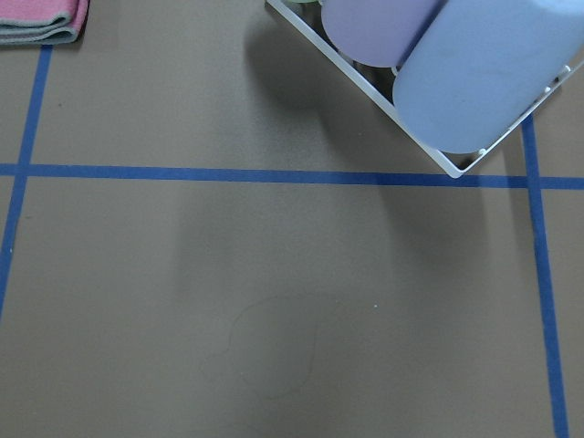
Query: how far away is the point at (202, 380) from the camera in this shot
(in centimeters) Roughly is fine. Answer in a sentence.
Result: The point at (202, 380) is at a depth of 30cm.
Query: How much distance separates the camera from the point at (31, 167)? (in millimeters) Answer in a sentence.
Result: The point at (31, 167) appears at a camera distance of 331mm.
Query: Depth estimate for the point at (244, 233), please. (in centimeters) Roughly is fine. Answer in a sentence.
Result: From the lens, the point at (244, 233) is about 32cm away.
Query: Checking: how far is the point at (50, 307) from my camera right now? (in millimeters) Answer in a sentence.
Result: In camera coordinates, the point at (50, 307) has a depth of 308mm.
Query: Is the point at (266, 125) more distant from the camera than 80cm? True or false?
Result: False.
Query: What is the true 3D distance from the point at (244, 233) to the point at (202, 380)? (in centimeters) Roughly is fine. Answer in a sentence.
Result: As the crow flies, the point at (244, 233) to the point at (202, 380) is 11cm.
